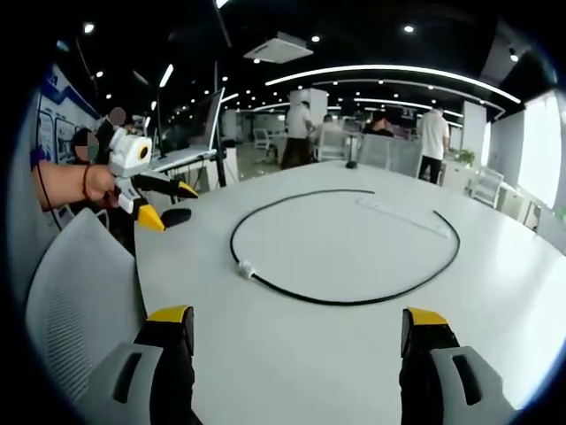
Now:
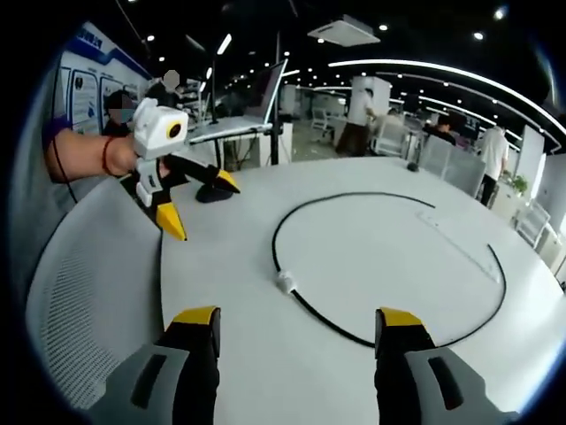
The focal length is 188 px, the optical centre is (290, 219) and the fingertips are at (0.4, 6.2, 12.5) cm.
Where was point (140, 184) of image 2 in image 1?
[122, 195]
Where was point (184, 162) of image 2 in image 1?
[151, 179]
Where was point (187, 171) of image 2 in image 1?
[154, 187]
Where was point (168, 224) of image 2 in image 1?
[149, 218]
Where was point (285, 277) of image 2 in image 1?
[244, 265]
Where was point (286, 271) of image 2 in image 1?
[244, 260]
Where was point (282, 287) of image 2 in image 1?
[243, 274]
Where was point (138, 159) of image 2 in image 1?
[116, 178]
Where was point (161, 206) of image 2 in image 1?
[143, 207]
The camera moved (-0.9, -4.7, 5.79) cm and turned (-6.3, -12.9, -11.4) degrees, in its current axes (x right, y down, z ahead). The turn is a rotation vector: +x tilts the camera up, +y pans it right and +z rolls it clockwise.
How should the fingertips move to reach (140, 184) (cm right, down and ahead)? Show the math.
Match in image 1: (122, 195)
Lens distortion: too large to triangulate
Depth ≈ 17.0 cm
Right of the camera ≈ -18.2 cm
Down from the camera ≈ -4.3 cm
From the fingertips = (right, down, depth) - fingertips = (-18.2, -4.3, 17.0) - (0.4, 6.2, 12.5) = (-18.6, -10.5, 4.5) cm
Between the fingers? no
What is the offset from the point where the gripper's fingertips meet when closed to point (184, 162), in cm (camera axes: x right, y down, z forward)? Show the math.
Match in image 1: (151, 179)
Lens distortion: too large to triangulate
Depth ≈ 24.4 cm
Right of the camera ≈ -16.2 cm
Down from the camera ≈ -8.8 cm
From the fingertips = (right, down, depth) - fingertips = (-16.2, -8.8, 24.4) - (0.4, 6.2, 12.5) = (-16.6, -15.0, 11.9) cm
Between the fingers? no
